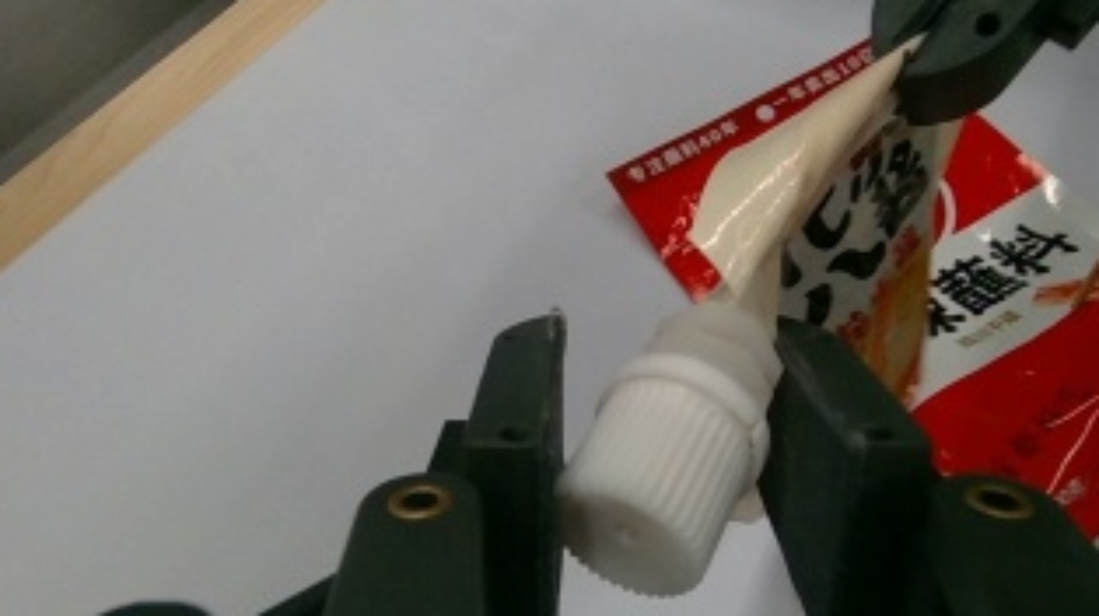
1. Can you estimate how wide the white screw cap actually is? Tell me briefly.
1.9 cm wide.
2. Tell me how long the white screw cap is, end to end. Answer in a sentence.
I'd say 3.5 cm.
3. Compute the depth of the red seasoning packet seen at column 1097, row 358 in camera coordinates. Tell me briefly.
Close to 25.0 cm.
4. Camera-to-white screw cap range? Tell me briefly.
8.0 cm.
